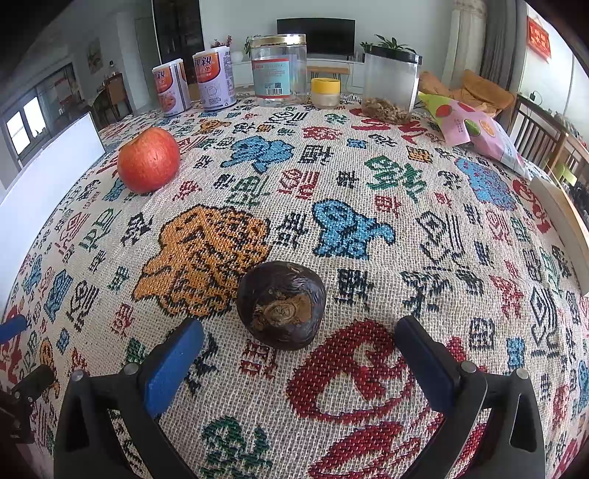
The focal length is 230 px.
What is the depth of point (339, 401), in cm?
8.7
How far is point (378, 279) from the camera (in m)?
0.122
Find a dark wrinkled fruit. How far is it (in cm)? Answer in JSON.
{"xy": [281, 296], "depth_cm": 9.4}
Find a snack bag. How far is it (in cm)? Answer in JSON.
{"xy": [461, 123], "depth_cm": 20.3}
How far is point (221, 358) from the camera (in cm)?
10.0
